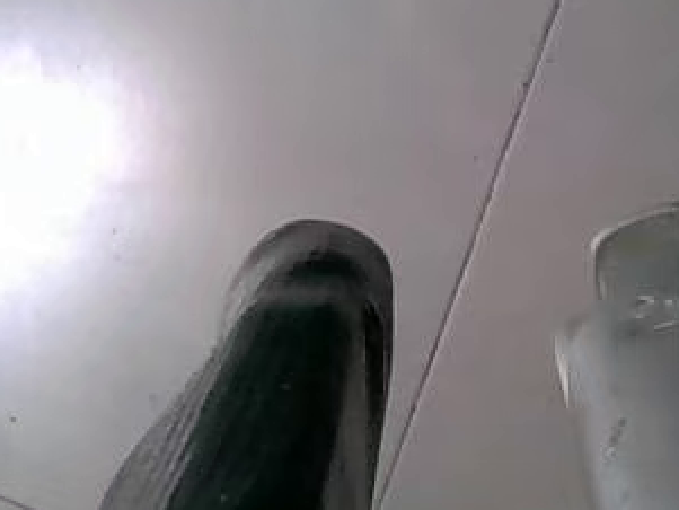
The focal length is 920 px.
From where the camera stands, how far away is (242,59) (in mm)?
581

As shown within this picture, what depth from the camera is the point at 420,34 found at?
0.536 metres

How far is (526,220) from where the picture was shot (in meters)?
0.527

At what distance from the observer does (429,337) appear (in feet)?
1.858

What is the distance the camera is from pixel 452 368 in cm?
56.5

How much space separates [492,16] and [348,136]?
0.113 m

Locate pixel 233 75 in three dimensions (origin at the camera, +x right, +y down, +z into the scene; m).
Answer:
(-0.064, -0.112, 0.584)

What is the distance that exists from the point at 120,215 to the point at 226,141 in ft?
0.296

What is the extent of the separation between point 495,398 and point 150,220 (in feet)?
0.820

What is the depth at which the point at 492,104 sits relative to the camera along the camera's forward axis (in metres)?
0.522

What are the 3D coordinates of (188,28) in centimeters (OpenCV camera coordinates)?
(-9.2, -14.2, 58.9)

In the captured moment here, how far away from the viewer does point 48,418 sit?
2.182 ft

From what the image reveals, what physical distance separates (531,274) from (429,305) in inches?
2.61

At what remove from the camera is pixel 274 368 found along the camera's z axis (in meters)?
0.069

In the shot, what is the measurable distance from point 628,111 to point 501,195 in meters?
0.087

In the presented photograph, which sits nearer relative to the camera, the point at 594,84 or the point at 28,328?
the point at 594,84

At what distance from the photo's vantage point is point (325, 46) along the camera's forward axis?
0.560 meters

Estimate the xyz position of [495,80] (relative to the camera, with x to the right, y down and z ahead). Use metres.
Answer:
(0.090, -0.101, 0.520)

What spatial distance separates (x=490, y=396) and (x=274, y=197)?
0.182m
